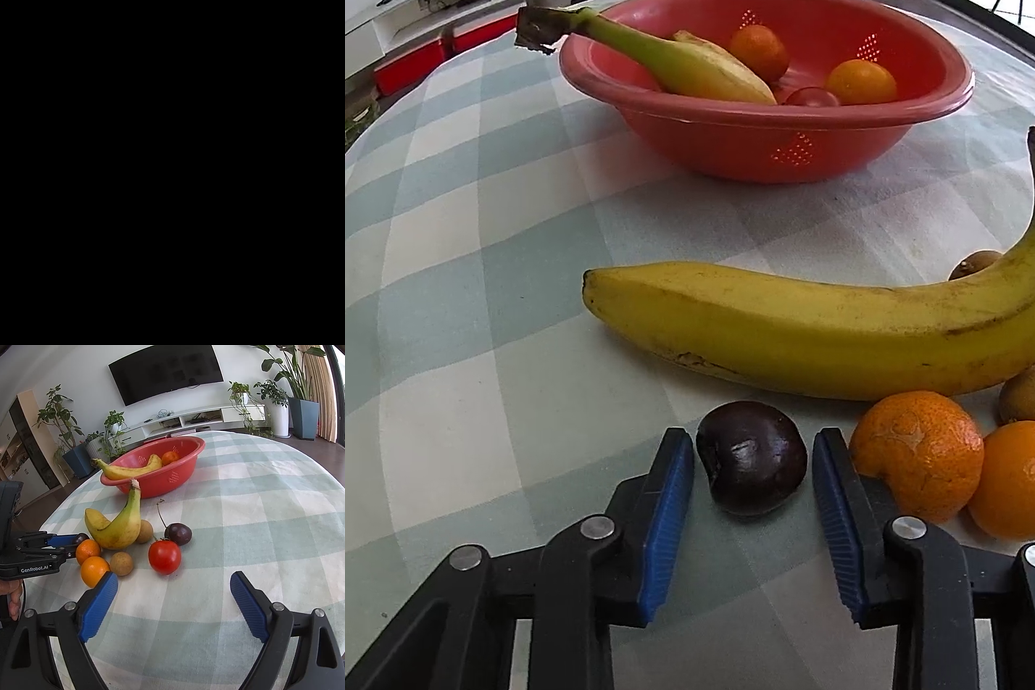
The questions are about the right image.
true width of the small dark cherry at (753, 467): 2.7 centimeters
depth to the small dark cherry at (753, 467): 10.9 centimeters
